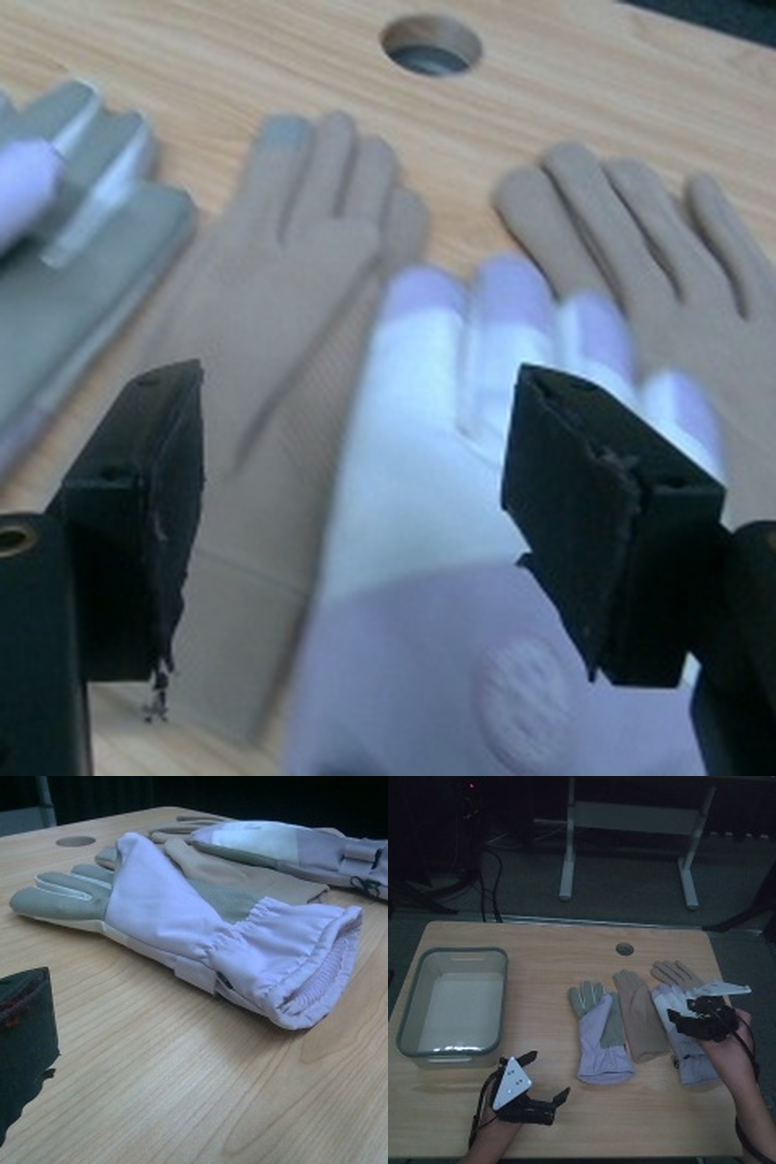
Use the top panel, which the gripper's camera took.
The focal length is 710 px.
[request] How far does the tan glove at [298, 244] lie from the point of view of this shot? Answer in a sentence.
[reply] The camera is 242 mm from the tan glove at [298, 244].
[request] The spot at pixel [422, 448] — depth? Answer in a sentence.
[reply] The depth is 193 mm.
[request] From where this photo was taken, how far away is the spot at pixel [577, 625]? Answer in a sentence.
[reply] The camera is 86 mm from the spot at pixel [577, 625].
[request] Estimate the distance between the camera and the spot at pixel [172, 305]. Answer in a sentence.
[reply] It's about 239 mm away.
